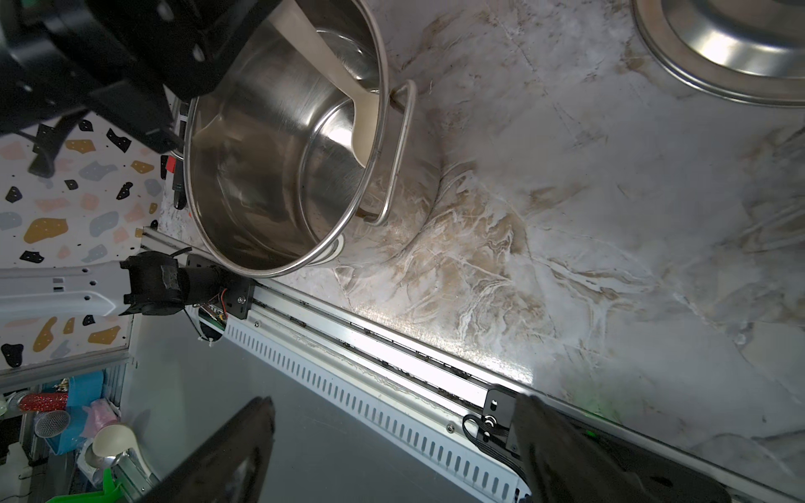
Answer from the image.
(1) How far forward of the tool tip is the spoon located at column 289, row 19, along the tool axis (m)?
Solution: roughly 0.132 m
(2) How far left/right must the TCP travel to sit in line with the spoon located at column 289, row 19 (m)?
Solution: left: 0.062 m
(3) Should the jaws be shifted right to match up with the handle located at column 375, row 221? (yes/no)
Solution: no
(4) in my own camera frame should I move up or down so I'm pointing straight at the handle located at column 375, row 221
Solution: up
(5) In the hand cam, gripper up or down to aim squarely at the spoon located at column 289, row 19?
Solution: up
